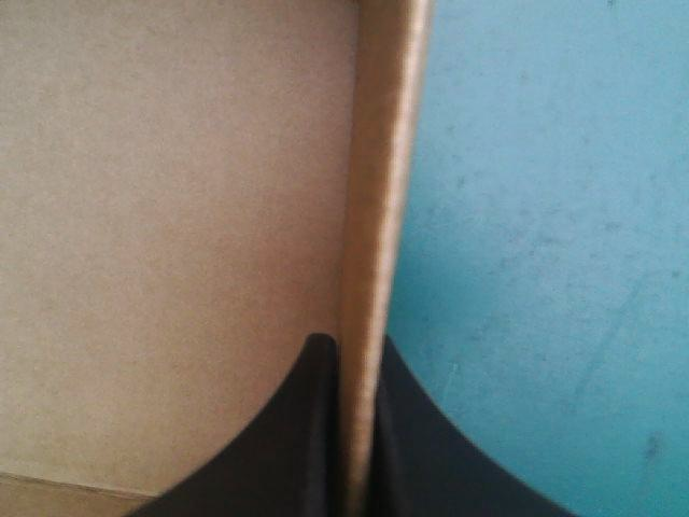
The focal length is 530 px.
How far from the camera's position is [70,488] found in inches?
6.97

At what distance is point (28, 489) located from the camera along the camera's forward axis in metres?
0.176

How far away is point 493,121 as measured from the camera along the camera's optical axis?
0.172 m

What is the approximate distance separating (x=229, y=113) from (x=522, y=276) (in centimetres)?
10.8

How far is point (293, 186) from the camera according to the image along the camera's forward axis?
0.161m

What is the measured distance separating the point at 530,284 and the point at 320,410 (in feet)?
0.370

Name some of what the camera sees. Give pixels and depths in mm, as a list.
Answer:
- tray floor (162,215): 164 mm

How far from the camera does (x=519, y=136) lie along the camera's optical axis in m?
0.172

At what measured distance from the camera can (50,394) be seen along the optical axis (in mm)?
174

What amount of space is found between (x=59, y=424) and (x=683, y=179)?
21.7cm

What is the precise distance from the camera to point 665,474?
0.599 ft

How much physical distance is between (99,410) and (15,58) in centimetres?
11.5

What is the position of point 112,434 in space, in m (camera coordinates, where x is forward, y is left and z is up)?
(0.174, 0.075, -0.065)

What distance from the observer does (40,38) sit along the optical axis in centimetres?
16.6

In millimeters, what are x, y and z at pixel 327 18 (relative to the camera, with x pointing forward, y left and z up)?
(161, 5, 65)
